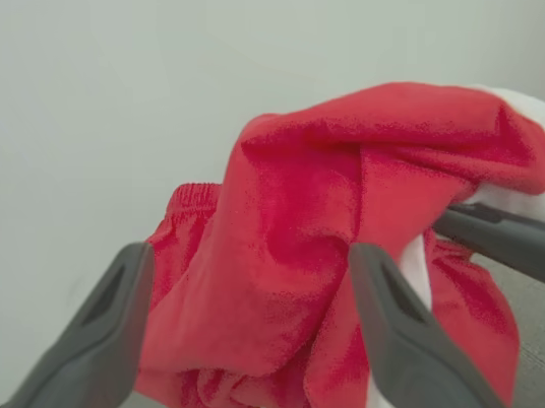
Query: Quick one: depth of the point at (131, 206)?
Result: Approximately 565 mm
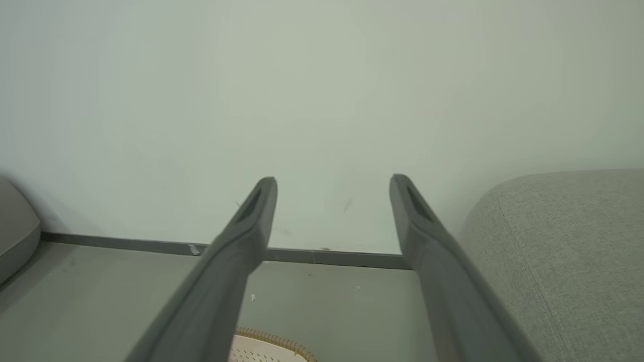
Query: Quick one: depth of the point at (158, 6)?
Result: Approximately 460 mm
